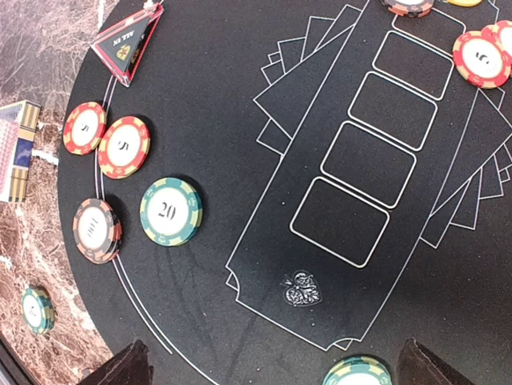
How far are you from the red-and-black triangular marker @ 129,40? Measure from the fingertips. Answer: 22.7 cm
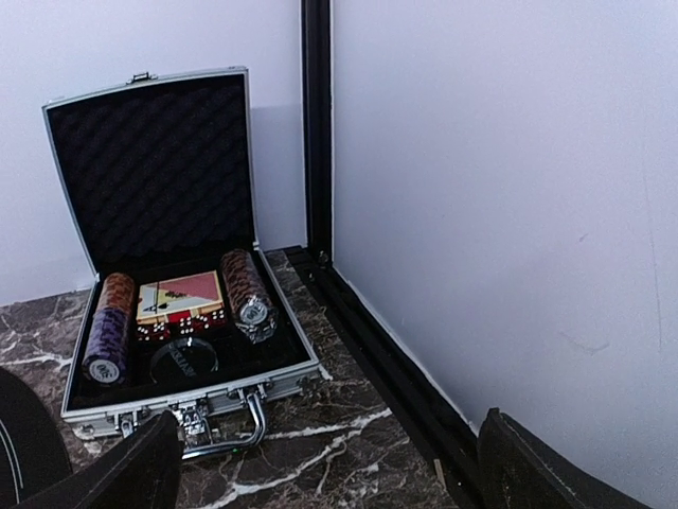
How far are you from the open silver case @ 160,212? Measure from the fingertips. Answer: 32.8 cm
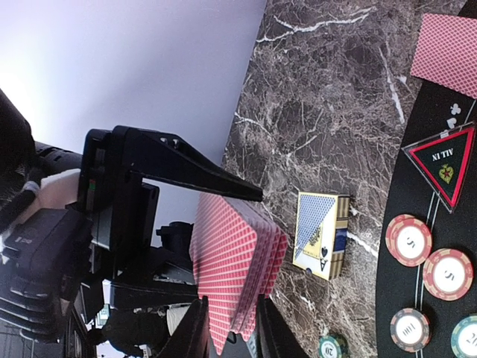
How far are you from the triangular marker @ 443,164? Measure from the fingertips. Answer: 18.1 cm
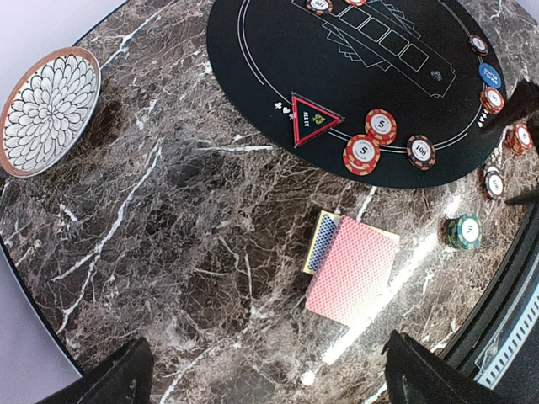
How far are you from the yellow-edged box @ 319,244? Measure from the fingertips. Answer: 19.8 cm
